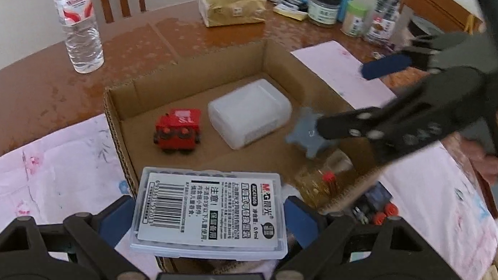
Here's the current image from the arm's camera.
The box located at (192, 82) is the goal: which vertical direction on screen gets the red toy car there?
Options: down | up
up
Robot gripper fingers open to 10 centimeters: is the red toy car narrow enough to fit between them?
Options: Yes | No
Yes
